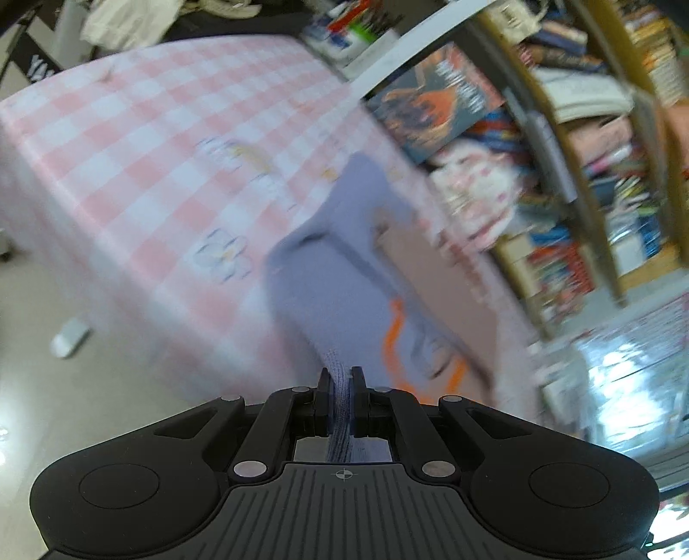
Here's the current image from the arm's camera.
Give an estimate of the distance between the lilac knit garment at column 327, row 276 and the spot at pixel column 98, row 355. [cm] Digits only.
18.1

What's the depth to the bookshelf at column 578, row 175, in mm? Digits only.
564

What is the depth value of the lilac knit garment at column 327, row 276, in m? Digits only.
0.261

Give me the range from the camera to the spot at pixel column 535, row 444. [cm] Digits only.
6.2

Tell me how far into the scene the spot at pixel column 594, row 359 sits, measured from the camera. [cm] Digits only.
126.5

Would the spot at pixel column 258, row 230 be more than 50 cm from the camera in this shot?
no

